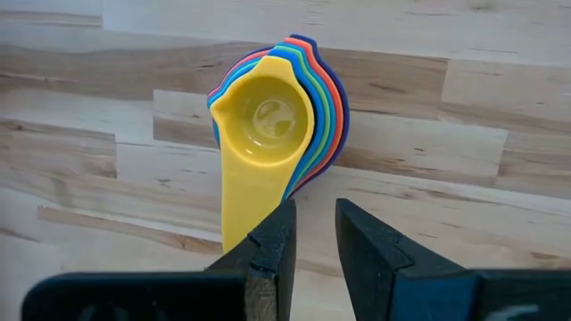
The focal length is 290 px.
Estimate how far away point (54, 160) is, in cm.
28.4
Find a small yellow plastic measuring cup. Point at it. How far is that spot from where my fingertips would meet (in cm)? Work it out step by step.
Where the fingertips would meet: at (318, 210), depth: about 10.9 cm
Small yellow plastic measuring cup: at (262, 111), depth: about 17.1 cm
Forward = object depth - fingertip depth = 17.1 - 10.9 = 6.2 cm
Right of the fingertips: about -2.7 cm
Down from the fingertips: about -4.8 cm
Total distance = sqrt(forward^2 + right^2 + down^2) = sqrt(6.2^2 + (-2.7)^2 + (-4.8)^2) = 8.3 cm
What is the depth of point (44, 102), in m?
0.272
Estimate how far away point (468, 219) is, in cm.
22.1
